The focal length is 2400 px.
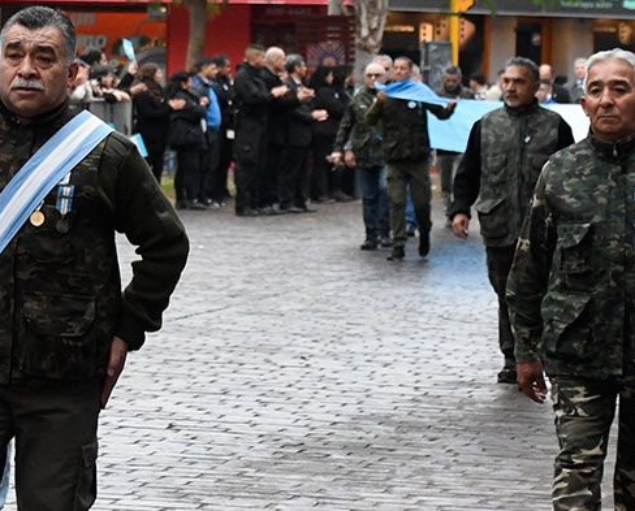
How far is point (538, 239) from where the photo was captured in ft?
24.2

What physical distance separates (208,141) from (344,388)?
50.5 feet

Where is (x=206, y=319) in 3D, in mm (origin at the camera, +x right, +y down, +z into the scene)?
(-742, 424, 16029)

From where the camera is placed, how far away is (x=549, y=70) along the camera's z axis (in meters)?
30.1

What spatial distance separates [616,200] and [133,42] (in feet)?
118

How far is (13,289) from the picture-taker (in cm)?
602

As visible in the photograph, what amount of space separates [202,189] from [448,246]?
18.9 feet

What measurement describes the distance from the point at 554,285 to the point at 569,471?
0.56 metres

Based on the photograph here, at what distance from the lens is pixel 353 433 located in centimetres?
1108

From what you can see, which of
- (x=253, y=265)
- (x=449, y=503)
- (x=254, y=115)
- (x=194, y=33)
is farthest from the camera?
(x=194, y=33)

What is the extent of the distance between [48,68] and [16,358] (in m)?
0.73

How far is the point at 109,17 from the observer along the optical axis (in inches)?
1770

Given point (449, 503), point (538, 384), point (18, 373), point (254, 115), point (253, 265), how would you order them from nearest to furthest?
point (18, 373) → point (538, 384) → point (449, 503) → point (253, 265) → point (254, 115)

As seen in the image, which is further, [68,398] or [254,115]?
[254,115]

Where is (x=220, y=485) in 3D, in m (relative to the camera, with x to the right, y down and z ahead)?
(-0.39, 0.91, 9.59)

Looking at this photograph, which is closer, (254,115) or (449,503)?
(449,503)

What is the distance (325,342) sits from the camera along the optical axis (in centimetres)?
1484

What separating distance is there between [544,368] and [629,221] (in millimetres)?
542

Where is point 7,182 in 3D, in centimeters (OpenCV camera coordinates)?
(-79, -18, 607)

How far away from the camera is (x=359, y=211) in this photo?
28400 millimetres

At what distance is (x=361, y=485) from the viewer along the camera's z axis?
31.7 feet

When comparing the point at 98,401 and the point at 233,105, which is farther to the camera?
the point at 233,105

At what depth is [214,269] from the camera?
19954 mm
